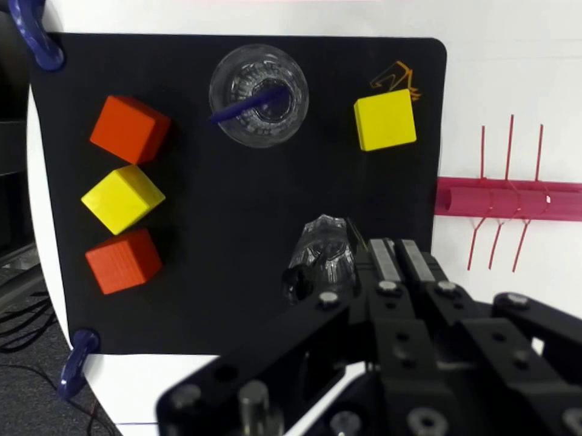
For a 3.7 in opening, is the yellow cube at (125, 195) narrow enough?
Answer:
Yes
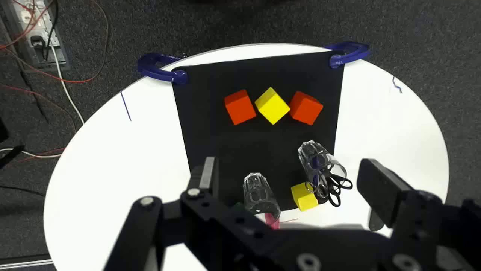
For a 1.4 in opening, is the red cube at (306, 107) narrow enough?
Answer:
No
